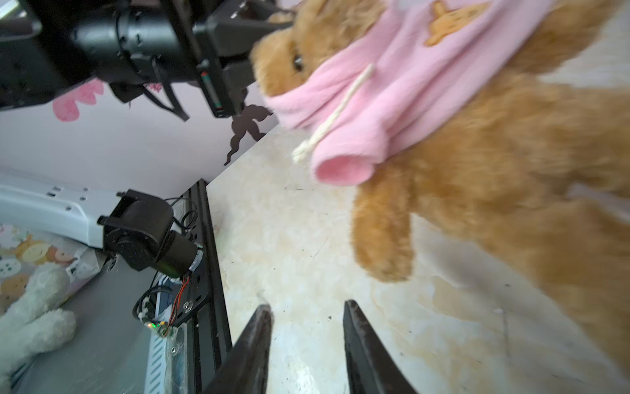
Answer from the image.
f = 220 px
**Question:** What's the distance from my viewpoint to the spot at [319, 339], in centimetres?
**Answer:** About 22.4 cm.

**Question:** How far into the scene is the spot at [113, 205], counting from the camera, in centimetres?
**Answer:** Looks like 31.0 cm.

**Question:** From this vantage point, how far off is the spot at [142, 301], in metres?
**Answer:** It's about 0.397 m away.

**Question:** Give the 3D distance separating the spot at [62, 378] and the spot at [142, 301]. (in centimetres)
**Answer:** About 18.2 cm.

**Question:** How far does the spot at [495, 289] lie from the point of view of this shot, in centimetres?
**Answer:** 18.1 cm.

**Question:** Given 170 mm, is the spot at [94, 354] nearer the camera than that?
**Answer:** No.

